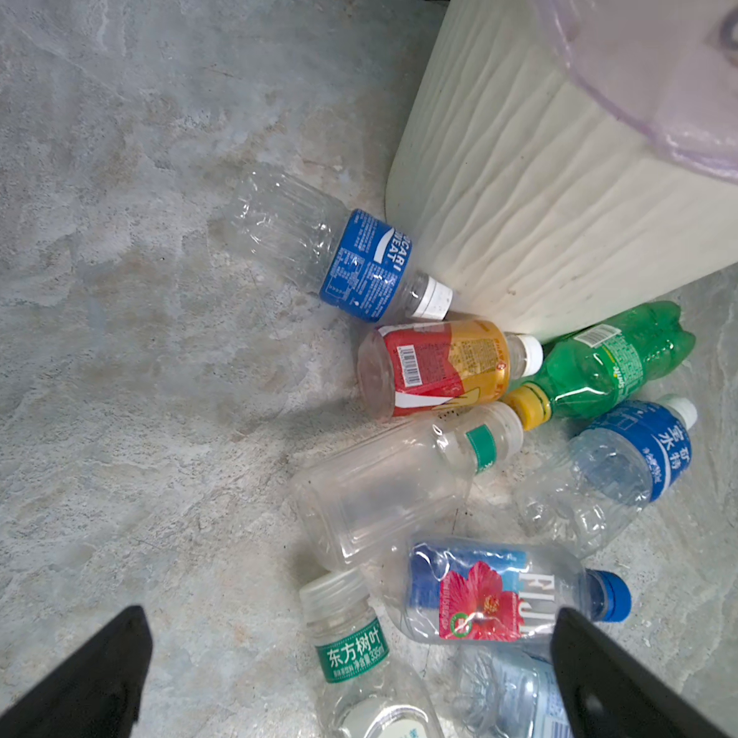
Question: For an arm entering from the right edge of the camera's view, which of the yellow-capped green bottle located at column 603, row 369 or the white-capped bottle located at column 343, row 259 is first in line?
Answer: the yellow-capped green bottle

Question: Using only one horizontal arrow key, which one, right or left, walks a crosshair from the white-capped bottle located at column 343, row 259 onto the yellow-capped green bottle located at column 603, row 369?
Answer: right

